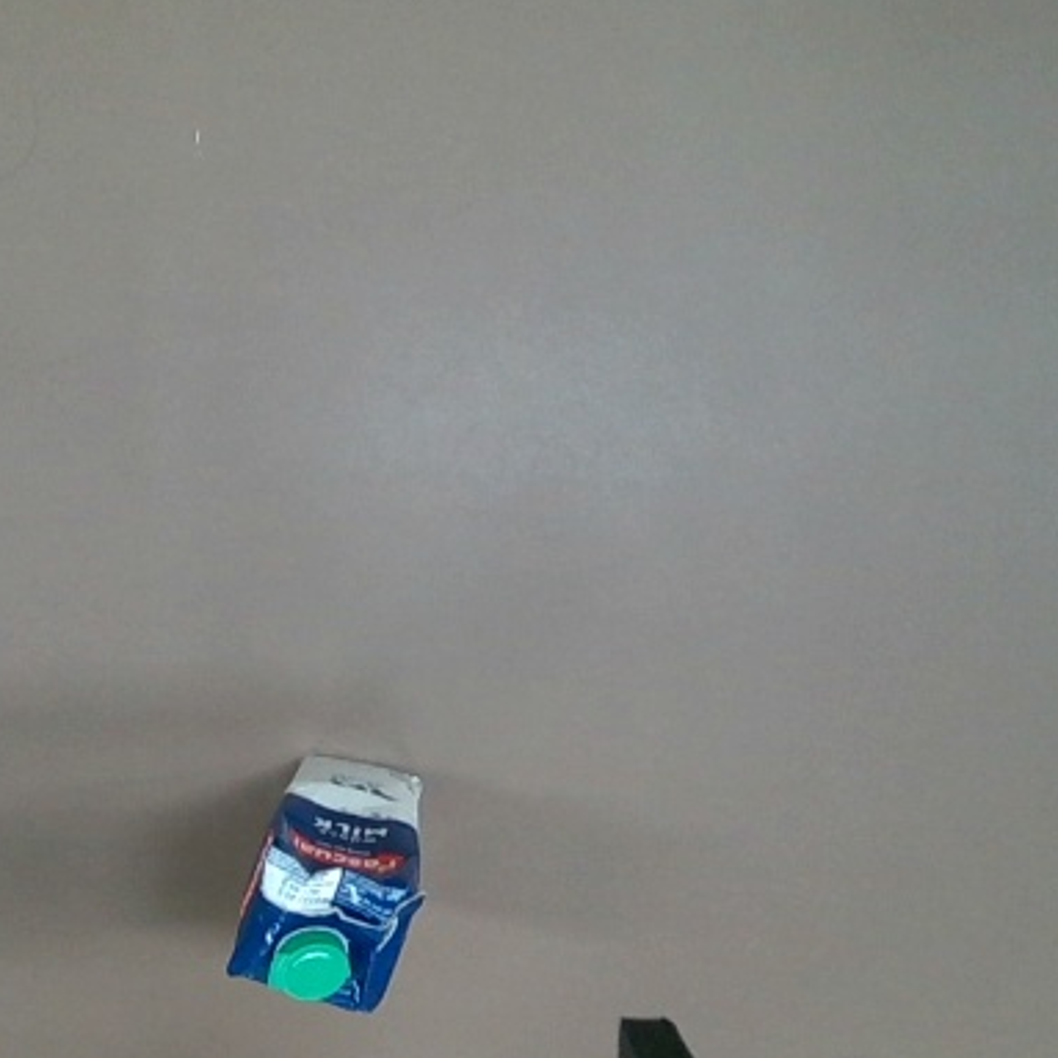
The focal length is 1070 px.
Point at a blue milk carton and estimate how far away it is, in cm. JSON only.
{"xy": [332, 901], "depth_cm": 45.8}
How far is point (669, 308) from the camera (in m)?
0.621
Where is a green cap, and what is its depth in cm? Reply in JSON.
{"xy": [308, 965], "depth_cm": 45.6}
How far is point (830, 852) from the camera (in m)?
0.659
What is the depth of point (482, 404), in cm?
62.7
